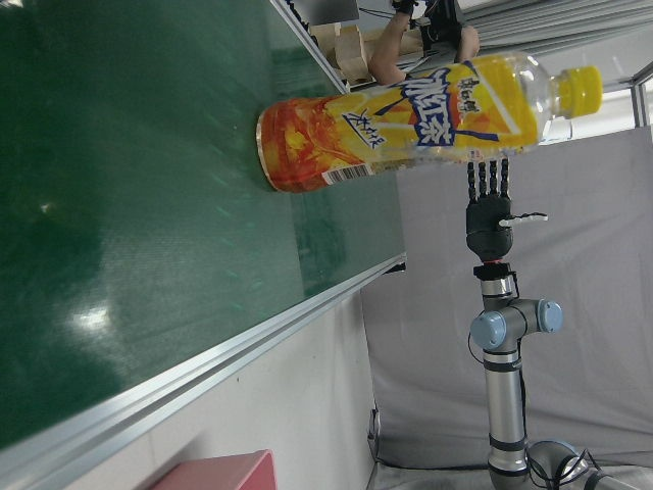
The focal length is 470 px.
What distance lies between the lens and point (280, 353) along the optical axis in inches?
33.34

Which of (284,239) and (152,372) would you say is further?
(284,239)

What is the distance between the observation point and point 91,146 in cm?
16.4

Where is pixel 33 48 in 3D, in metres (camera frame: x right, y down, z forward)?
(-0.091, -0.061, 0.145)

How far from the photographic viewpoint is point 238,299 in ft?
0.875

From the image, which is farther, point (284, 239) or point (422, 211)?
point (422, 211)

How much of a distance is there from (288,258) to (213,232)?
0.382 ft

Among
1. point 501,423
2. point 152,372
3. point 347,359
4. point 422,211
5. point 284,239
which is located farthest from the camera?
point 422,211

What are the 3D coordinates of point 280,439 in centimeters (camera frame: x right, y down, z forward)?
(-8.2, 33.1, 80.0)

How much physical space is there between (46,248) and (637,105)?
5.291ft

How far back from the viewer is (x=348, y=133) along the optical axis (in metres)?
0.325

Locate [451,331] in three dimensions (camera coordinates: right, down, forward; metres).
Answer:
(0.390, 0.275, 1.492)

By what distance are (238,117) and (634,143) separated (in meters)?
1.431

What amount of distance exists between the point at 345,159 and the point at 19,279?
23.6cm

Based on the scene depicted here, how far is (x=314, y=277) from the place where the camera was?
42.5 cm

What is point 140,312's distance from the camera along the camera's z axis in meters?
0.180

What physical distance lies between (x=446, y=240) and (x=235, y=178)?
129.2 centimetres

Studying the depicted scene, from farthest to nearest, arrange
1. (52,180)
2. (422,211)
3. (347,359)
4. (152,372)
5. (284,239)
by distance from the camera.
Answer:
(422,211) → (347,359) → (284,239) → (152,372) → (52,180)

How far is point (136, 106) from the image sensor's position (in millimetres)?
193

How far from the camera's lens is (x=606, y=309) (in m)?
1.368

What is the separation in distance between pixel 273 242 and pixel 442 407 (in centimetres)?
132.9

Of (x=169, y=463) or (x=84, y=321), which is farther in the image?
(x=169, y=463)

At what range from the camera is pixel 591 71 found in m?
0.300
